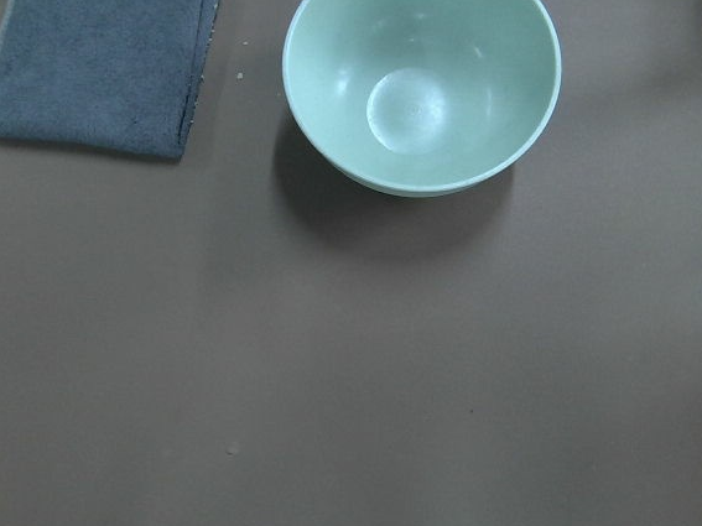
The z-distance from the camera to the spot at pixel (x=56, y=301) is 31.6 cm.
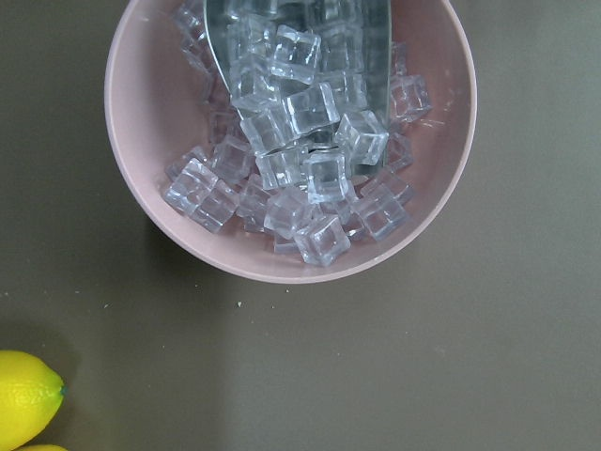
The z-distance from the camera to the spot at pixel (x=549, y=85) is 33.9 cm.
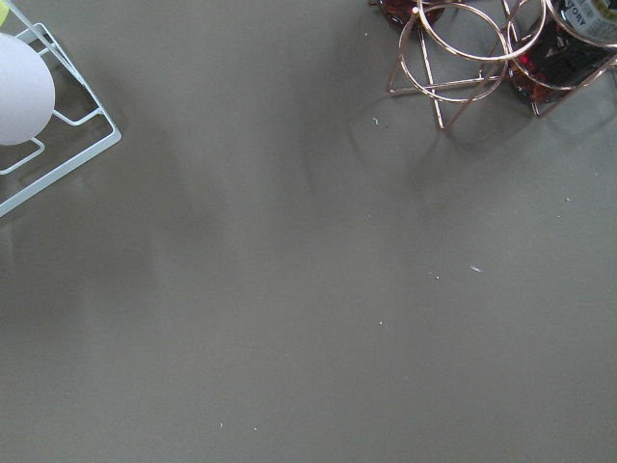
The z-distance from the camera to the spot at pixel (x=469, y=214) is 39.3 cm.
